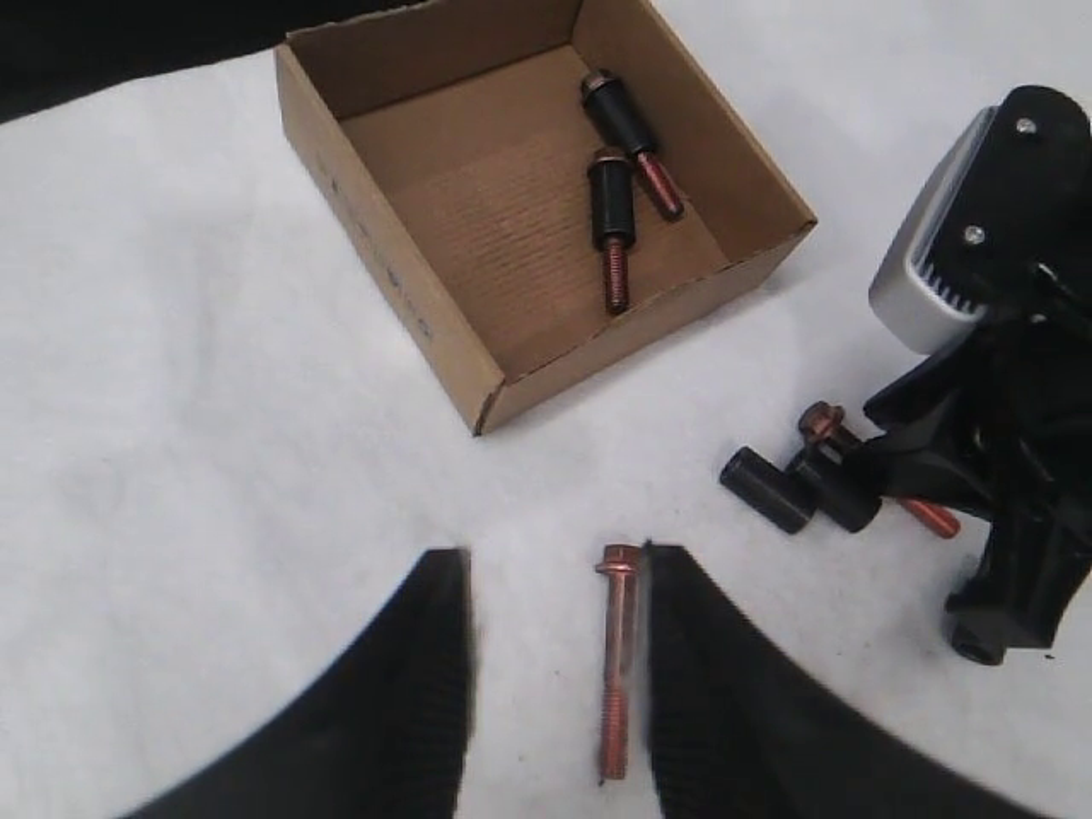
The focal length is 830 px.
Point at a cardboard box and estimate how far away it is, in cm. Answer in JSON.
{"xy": [394, 256], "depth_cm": 29.7}
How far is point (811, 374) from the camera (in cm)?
35.7
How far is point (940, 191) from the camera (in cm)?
21.0
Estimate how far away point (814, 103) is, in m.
0.419
